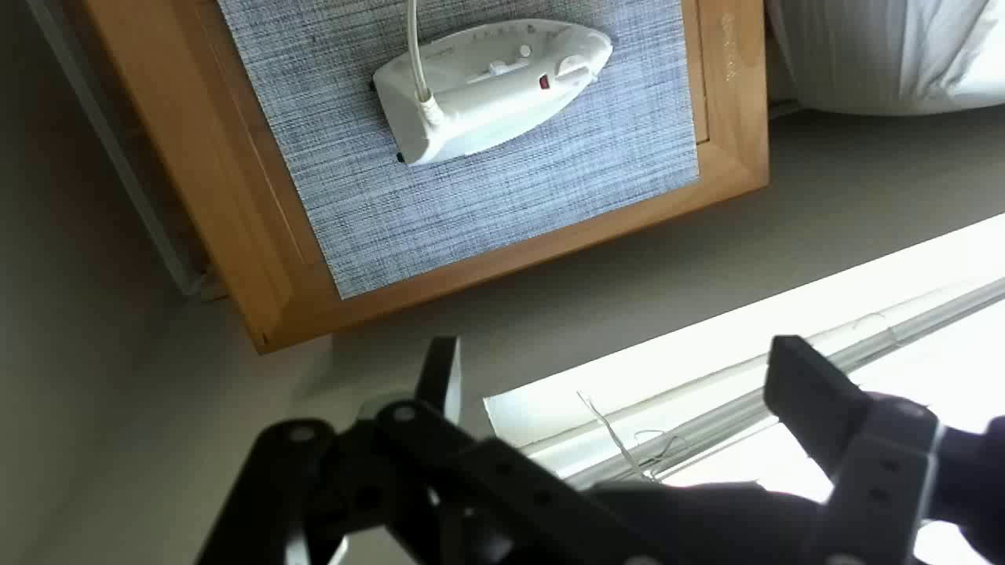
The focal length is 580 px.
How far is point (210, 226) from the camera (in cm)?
58.0
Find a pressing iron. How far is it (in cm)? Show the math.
Position in the image: (473, 89)
Endpoints: (373, 76), (566, 105)
Size in pixels = √((566 − 373)² + (105 − 76)²) = 195 px
True size ≈ 17.8 cm
Depth = focal length × true size / size in pixels = 580 × 17.8 / 195 = 52.9 cm
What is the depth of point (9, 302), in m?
0.575
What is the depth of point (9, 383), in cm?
55.3
